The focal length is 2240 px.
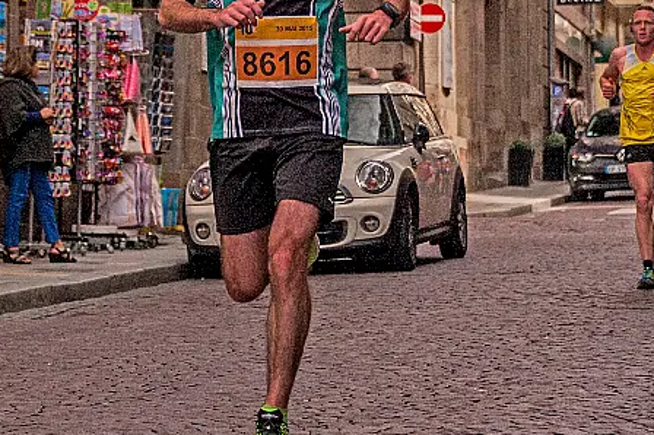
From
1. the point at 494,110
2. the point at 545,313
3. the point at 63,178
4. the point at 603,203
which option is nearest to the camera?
the point at 545,313

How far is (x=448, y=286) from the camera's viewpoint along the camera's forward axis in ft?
51.2

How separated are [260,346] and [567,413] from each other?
3265mm

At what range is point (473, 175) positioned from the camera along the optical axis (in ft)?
128

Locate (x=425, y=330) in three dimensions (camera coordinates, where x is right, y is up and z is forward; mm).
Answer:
(527, -605, 12063)

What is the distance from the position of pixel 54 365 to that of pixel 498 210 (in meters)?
20.6

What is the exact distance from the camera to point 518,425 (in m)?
7.99

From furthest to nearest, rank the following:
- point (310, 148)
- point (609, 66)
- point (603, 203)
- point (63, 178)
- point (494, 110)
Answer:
point (494, 110) → point (603, 203) → point (63, 178) → point (609, 66) → point (310, 148)

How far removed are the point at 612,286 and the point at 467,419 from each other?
7.11 m

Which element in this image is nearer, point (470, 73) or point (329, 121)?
point (329, 121)

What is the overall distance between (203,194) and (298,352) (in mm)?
10365

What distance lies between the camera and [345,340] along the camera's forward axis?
37.7 feet

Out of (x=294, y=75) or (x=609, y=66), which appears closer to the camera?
(x=294, y=75)

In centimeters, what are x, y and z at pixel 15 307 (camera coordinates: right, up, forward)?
(-199, -57, 1428)

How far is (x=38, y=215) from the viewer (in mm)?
17945

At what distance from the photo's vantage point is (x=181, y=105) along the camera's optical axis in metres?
22.7

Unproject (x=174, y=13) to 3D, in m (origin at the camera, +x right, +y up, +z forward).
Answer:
(-0.50, 0.67, 7.30)

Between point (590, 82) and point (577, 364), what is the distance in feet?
148

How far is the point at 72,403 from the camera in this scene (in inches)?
350

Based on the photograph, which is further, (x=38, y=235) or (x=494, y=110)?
(x=494, y=110)

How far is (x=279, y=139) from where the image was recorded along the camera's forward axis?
7140 millimetres

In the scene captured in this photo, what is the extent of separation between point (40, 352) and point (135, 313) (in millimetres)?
2671

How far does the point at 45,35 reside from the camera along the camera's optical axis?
62.1ft
